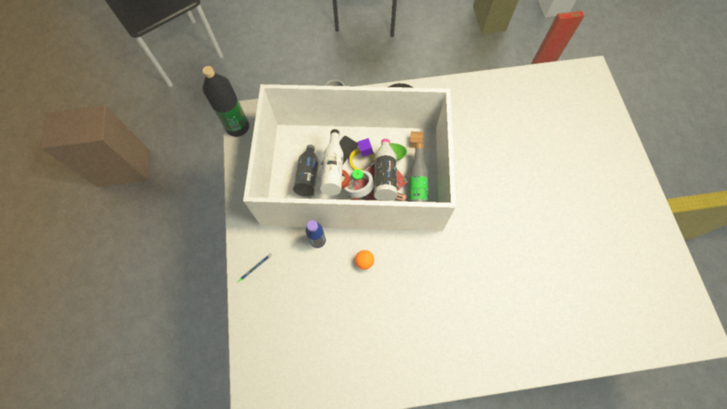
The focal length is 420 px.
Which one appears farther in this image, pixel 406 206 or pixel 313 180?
pixel 313 180

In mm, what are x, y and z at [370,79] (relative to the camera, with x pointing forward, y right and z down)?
(2771, 45, -818)

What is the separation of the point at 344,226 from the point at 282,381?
0.498 metres

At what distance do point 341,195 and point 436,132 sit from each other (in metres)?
0.407

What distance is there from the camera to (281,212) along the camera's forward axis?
1.276 meters

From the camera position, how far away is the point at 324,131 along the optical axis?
153.5 cm

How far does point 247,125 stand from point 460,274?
901 mm

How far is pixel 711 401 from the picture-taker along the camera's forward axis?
2.057 m

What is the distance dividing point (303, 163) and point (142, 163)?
152.7cm

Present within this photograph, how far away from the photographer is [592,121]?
5.068 ft

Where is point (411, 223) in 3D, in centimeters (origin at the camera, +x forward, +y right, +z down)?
(133.2, 15.1, 6.0)

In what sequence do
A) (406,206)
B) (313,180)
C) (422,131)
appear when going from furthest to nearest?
(422,131), (313,180), (406,206)

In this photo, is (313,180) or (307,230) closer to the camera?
(307,230)

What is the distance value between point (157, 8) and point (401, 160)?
185.3 centimetres

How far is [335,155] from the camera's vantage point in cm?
127.3

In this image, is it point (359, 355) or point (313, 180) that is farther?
point (313, 180)

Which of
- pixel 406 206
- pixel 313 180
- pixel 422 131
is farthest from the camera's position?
pixel 422 131

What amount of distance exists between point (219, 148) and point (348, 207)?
5.387ft

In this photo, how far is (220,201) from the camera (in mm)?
2461

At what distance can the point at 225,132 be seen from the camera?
5.050 feet

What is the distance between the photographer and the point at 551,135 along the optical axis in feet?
4.999

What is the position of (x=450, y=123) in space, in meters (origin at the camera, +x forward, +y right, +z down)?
(1.290, 0.265, -0.245)

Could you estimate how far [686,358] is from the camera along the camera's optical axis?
124.6 centimetres
